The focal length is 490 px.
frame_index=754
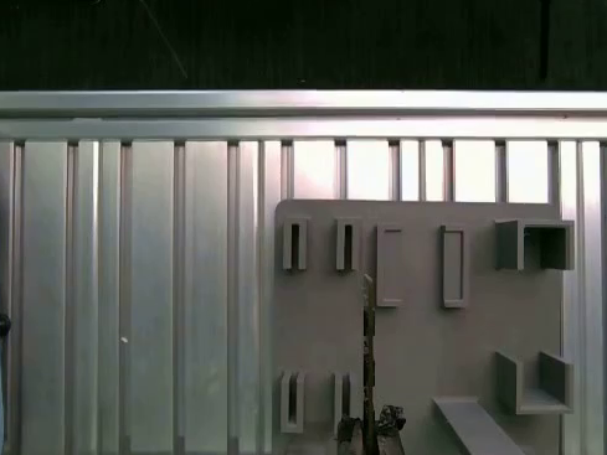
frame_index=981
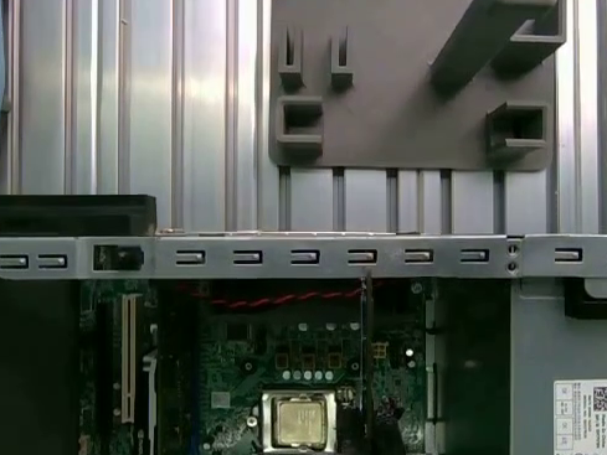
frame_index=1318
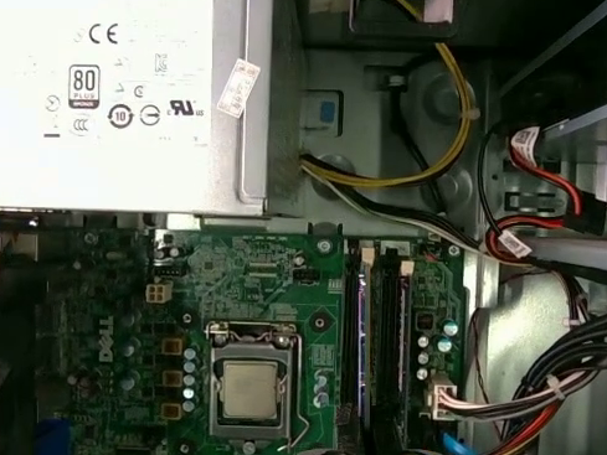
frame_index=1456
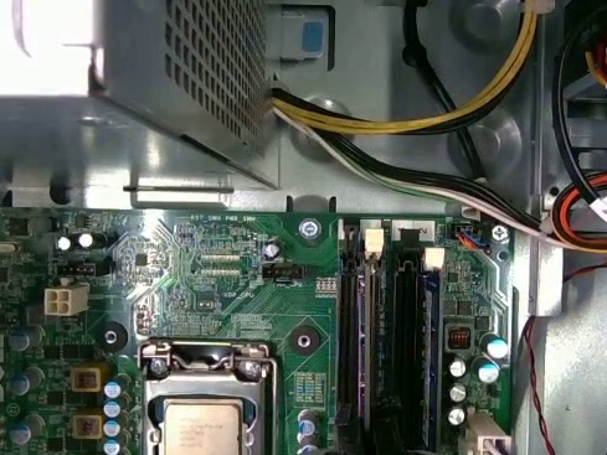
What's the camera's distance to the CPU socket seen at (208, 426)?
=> 0.187 metres.
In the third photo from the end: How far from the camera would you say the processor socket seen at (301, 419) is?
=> 0.339 metres.
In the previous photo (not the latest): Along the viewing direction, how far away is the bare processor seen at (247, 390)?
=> 0.274 metres.
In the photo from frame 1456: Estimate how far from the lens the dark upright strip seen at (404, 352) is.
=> 0.178 metres.
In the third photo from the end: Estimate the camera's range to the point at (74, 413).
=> 0.349 metres.
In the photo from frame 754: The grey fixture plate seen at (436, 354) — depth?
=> 0.344 metres.
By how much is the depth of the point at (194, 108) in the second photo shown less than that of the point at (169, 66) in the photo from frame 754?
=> 0.799 metres.
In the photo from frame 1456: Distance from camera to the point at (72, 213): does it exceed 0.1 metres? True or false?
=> True.
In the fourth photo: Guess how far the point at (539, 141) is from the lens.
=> 0.189 metres.
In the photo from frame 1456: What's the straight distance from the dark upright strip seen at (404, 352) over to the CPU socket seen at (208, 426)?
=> 0.079 metres.
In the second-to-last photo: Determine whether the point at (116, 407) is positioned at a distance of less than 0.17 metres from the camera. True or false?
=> False.
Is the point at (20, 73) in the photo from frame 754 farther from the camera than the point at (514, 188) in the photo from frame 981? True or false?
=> True.
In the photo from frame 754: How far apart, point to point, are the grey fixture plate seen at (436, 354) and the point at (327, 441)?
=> 0.097 metres.
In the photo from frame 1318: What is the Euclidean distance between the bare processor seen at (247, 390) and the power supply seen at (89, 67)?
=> 0.193 metres.
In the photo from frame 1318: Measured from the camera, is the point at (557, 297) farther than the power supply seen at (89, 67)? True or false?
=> True.
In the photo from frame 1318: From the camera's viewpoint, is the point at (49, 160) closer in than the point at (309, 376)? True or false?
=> True.
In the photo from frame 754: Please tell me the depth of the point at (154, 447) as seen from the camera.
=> 0.360 metres.
